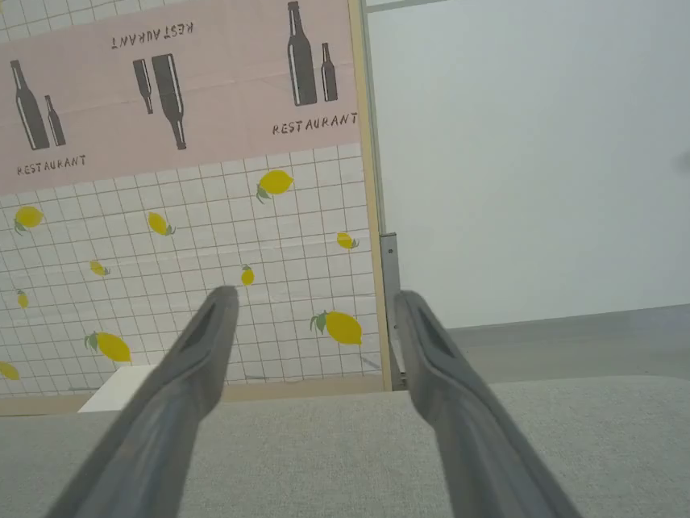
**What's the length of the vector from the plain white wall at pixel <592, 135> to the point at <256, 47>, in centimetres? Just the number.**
78.8

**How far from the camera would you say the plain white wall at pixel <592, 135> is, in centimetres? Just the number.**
98.6

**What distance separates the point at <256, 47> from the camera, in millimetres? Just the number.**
751

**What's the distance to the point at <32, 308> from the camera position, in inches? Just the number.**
36.0

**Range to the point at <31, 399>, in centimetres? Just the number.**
100.2

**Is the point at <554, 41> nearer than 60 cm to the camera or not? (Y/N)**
N

